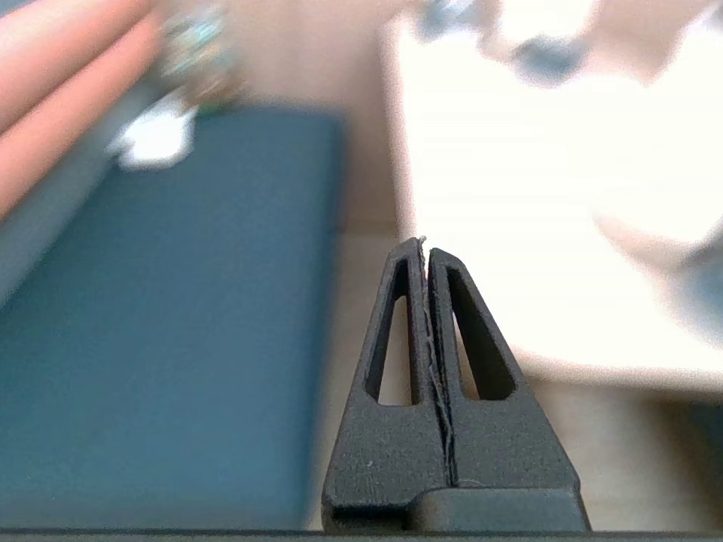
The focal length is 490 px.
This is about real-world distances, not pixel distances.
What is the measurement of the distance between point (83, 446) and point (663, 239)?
732mm

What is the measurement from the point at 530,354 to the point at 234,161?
89.4 centimetres

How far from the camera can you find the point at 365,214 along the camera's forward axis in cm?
173.0

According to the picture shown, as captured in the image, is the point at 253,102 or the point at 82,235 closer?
the point at 82,235

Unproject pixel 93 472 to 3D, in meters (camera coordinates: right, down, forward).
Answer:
(-0.315, 0.237, 0.576)

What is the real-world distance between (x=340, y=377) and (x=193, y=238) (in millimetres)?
495

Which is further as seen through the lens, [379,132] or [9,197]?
[379,132]

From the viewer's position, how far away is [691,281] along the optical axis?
501 mm

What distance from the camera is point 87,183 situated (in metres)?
1.005

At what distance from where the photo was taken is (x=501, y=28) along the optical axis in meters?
1.084

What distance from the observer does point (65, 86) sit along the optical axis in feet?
2.752

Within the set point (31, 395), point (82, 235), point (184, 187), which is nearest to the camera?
point (31, 395)

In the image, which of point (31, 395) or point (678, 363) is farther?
point (31, 395)

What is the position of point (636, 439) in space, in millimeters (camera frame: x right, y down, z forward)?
(746, 459, 1294)

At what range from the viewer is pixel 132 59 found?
1007mm

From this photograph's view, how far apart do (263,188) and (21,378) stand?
58.2 cm

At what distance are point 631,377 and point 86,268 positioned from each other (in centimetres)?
82.4

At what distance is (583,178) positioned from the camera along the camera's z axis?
0.754 metres

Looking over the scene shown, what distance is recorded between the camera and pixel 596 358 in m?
0.467

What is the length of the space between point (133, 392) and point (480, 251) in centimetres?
49.4

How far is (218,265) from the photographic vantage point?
88.4cm

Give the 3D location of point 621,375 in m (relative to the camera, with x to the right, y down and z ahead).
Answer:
(0.246, 0.099, 0.453)

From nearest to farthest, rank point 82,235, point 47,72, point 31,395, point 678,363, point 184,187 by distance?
1. point 678,363
2. point 31,395
3. point 47,72
4. point 82,235
5. point 184,187
